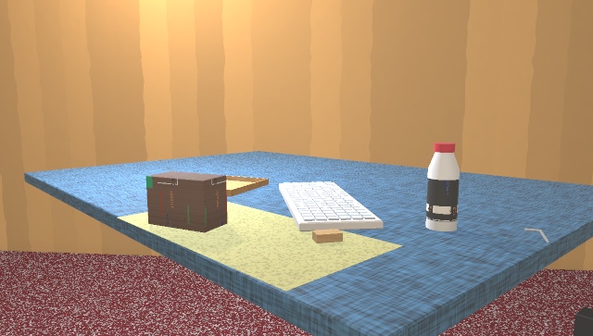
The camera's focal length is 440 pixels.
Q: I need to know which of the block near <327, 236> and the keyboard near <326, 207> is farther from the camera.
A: The keyboard.
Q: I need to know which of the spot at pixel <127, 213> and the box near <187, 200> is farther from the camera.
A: The spot at pixel <127, 213>.
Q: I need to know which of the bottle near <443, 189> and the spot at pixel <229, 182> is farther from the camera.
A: The spot at pixel <229, 182>.
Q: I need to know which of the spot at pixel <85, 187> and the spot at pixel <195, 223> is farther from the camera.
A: The spot at pixel <85, 187>.
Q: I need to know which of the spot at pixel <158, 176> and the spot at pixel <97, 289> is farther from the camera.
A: The spot at pixel <97, 289>.
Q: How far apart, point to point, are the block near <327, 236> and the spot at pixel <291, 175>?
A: ~62.8 centimeters.
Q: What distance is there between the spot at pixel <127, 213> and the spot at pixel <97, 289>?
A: ~212.3 centimeters.
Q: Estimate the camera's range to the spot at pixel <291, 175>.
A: ~124.2 centimeters.
